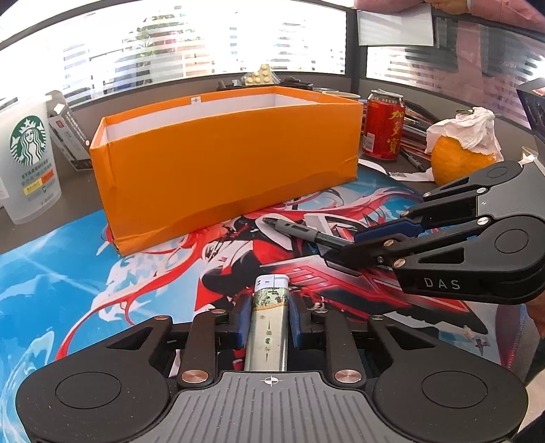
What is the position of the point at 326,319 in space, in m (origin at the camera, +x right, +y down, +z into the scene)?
(0.020, 0.037, 0.092)

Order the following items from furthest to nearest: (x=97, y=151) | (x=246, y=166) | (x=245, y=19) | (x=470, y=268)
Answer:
(x=245, y=19)
(x=246, y=166)
(x=97, y=151)
(x=470, y=268)

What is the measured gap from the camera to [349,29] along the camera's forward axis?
0.573 metres

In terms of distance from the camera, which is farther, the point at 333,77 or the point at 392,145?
the point at 333,77

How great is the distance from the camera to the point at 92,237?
0.233 meters

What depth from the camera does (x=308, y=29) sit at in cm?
53.4

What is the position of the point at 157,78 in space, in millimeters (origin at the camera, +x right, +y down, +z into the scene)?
(-235, -297, 443)

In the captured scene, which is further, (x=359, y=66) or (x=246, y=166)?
(x=359, y=66)

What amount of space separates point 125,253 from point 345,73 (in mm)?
723

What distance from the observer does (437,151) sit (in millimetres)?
286

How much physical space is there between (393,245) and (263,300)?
84 millimetres

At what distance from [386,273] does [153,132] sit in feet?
0.691

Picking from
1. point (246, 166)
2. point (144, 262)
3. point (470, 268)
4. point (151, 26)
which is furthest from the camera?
point (151, 26)

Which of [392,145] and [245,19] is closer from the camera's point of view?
[392,145]

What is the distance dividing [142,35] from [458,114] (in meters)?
0.561

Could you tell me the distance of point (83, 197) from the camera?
1.042 feet

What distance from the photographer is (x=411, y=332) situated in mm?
76

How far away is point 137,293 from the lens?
0.576ft

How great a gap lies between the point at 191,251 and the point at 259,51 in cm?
51.9

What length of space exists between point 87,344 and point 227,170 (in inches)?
7.09

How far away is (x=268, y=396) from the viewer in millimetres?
51

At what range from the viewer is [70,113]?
0.308 meters

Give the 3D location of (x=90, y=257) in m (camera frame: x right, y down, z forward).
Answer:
(-0.176, 0.032, 0.207)
